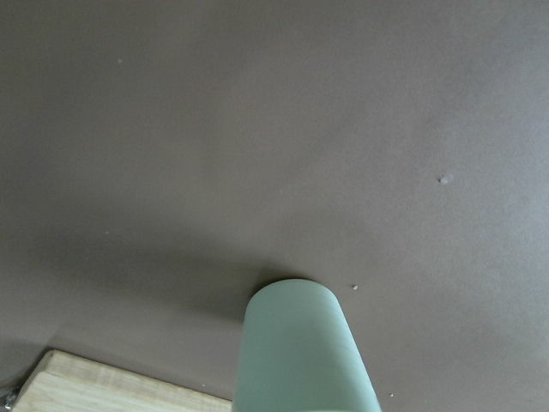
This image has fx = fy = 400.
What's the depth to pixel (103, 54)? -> roughly 0.152m
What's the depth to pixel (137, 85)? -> roughly 0.160m
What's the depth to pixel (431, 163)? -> roughly 0.191m
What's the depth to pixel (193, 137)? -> roughly 0.176m
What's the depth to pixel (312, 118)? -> roughly 0.173m
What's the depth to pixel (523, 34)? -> roughly 0.156m
